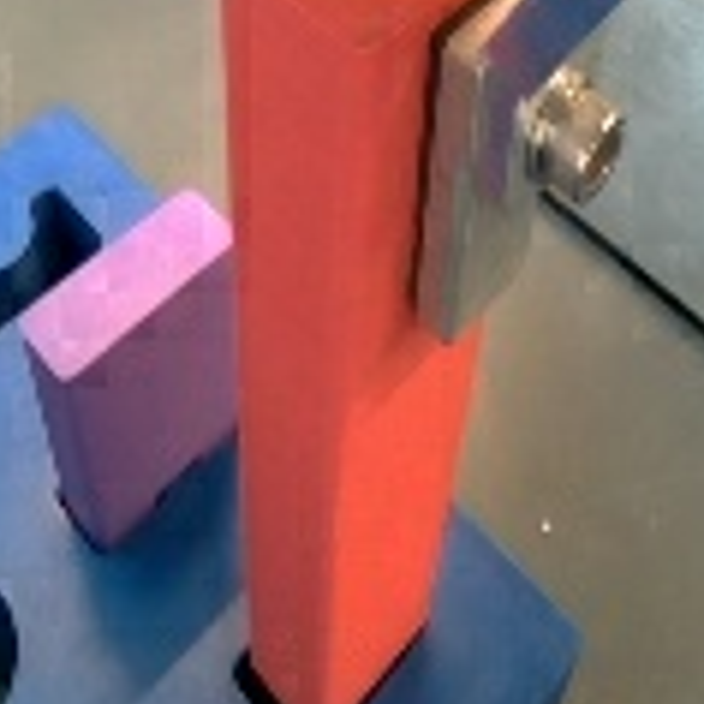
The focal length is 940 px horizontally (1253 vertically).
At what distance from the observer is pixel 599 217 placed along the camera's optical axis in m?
0.379

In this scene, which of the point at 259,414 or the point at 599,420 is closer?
the point at 259,414

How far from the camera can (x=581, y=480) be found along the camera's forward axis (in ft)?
1.054

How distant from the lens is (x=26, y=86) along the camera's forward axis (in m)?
0.420

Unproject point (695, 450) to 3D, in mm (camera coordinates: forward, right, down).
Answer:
(330, 120, 26)

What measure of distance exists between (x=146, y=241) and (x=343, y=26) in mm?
130

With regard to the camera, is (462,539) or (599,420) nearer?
(462,539)

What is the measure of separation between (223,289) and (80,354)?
41mm

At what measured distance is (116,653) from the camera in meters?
0.229

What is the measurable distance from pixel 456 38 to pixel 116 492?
153 millimetres

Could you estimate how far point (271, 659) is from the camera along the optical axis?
21.1 centimetres

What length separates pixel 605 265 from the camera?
1.230 feet

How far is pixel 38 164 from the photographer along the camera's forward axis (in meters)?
0.319

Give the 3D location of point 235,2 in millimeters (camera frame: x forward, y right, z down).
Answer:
(121, -15, -34)

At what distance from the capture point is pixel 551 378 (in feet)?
1.130

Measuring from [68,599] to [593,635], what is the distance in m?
0.159

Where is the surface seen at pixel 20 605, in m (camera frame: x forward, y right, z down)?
(0.235, -0.085, 0.049)

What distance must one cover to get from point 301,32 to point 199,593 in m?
0.151

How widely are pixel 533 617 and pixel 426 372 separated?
0.096 meters

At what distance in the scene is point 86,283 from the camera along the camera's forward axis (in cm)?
22.2

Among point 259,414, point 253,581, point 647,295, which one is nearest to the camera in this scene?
point 259,414

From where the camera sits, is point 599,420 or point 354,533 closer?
point 354,533

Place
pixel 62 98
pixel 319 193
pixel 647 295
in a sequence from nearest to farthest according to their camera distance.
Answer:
pixel 319 193 → pixel 647 295 → pixel 62 98
